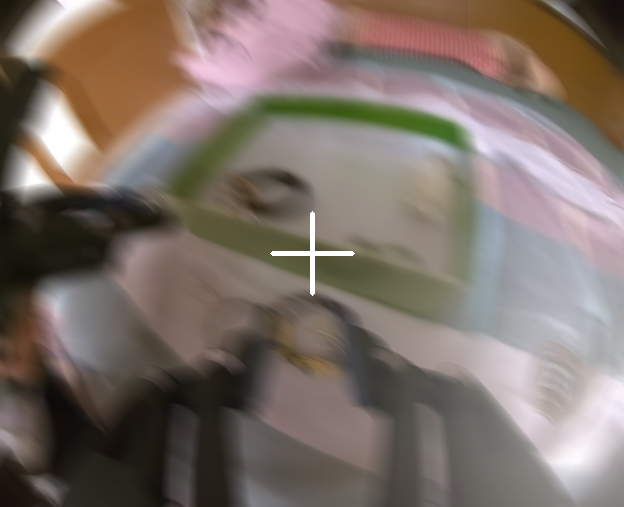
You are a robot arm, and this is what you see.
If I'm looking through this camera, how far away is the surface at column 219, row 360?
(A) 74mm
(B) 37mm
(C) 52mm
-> (A) 74mm
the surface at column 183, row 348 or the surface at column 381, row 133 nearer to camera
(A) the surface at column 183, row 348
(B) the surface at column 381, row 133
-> (A) the surface at column 183, row 348
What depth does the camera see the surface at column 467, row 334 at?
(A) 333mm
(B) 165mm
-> (B) 165mm
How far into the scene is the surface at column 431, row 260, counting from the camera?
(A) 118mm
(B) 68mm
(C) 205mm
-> (C) 205mm
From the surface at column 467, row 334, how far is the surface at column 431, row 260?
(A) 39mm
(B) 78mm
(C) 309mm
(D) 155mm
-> (B) 78mm
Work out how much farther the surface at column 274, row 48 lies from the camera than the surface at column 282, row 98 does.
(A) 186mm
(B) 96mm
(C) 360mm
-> (A) 186mm
